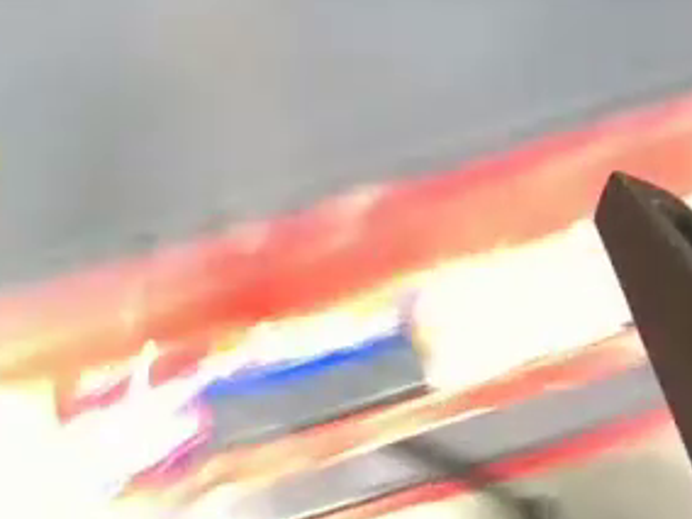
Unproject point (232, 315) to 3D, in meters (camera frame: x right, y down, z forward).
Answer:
(-0.038, 0.019, 0.260)

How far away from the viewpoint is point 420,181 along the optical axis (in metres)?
0.255

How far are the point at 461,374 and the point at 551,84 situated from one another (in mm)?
97

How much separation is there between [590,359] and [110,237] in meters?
0.157

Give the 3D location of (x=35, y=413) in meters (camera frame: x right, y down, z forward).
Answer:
(-0.104, 0.052, 0.257)

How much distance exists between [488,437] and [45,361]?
14.4cm

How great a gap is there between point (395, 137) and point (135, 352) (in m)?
0.110

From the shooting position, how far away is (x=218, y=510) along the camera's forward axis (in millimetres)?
256

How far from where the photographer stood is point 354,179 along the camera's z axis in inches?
10.03

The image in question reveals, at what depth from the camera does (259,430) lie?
10.20 inches

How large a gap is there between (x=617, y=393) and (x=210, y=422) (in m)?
0.128

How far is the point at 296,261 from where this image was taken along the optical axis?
0.251 meters

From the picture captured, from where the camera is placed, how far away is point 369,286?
10.43 inches

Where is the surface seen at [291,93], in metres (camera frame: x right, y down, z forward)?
(-0.019, -0.056, 0.268)

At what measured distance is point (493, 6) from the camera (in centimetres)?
27.7

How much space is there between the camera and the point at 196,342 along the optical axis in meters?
0.261

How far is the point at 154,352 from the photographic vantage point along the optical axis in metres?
0.259

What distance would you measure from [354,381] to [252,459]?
41mm
